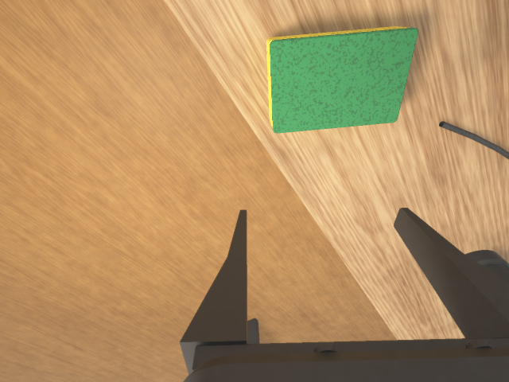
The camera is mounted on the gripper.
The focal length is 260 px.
How far left or right of the fingertips is the sponge?
4.0 cm to the right
left shift needed to align gripper with the point at (491, 41)?
nope
Are the gripper and the point at (406, 50) aligned to within 5 cm?
nope
how far forward must the claw go to be level with the sponge
13.1 cm
What's the distance between the gripper's fingertips and the point at (339, 0)?
19.0 cm
Along the gripper's pointing direction, would the point at (491, 41) lie beyond a 40 cm advance?
nope
